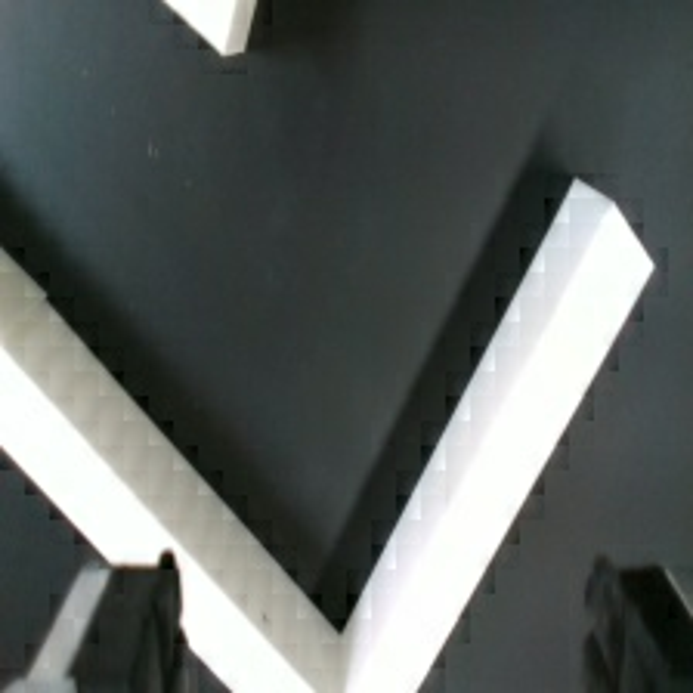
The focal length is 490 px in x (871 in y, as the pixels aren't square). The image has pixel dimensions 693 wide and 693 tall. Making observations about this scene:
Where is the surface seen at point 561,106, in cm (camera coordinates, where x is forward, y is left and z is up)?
(18.5, -7.9, 5.0)

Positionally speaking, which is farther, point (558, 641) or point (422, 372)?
point (558, 641)

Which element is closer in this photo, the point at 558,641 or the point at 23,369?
the point at 23,369

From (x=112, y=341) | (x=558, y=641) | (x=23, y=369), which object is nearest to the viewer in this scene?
(x=23, y=369)

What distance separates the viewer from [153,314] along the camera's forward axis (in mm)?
198

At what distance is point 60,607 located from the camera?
0.226 metres

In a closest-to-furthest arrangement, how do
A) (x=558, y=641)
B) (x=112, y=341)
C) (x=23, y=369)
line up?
(x=23, y=369)
(x=112, y=341)
(x=558, y=641)

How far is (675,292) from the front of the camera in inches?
7.88

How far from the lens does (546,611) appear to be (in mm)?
228

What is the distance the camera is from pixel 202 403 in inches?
8.08

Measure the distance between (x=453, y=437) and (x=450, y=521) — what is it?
2.3cm

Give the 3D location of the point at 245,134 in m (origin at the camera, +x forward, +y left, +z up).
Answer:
(0.186, 0.040, 0.044)

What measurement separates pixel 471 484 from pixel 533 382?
3.1 cm

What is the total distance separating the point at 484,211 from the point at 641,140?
0.061 meters

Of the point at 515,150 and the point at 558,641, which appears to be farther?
the point at 558,641

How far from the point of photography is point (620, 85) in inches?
7.26

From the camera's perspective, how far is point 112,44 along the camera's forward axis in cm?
17.9

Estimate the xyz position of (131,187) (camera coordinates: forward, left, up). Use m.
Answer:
(0.189, 0.085, 0.033)

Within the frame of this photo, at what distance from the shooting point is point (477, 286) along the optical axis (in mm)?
198

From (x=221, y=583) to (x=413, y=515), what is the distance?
80mm

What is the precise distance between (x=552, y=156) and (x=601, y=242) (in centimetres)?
3.2

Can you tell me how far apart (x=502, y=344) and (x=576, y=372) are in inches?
1.10

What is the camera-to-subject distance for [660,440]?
0.213m
